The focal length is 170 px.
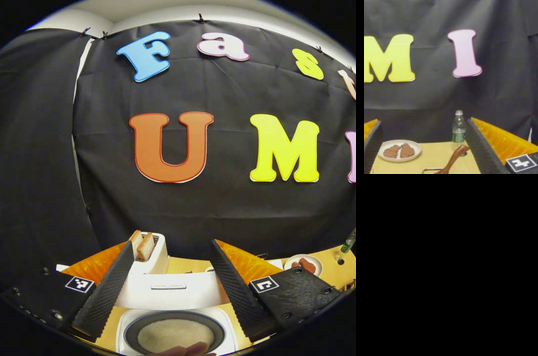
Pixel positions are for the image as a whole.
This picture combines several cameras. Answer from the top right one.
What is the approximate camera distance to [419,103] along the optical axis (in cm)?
92.7

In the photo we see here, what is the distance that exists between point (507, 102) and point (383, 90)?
737 mm

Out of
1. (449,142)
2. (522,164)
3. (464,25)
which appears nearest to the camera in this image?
(522,164)

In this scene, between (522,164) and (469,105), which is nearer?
(522,164)

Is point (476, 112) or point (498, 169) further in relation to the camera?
point (476, 112)

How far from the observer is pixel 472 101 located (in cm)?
97.7

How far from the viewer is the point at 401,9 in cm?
90.5

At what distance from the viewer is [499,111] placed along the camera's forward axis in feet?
3.271

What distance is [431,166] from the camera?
600 millimetres

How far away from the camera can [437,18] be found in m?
0.939

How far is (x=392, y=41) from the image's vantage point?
0.903 meters

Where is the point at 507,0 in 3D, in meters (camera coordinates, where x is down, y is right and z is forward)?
(-0.643, 0.421, 0.983)

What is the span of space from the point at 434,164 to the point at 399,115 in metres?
0.412

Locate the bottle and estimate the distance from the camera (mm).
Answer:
[457,128], 720 mm

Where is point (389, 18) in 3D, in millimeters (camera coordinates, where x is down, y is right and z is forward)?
(-471, -367, 898)

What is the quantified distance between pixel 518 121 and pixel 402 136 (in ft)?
2.353

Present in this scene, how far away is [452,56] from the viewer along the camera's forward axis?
0.947 metres

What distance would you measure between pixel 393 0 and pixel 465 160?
1080 mm
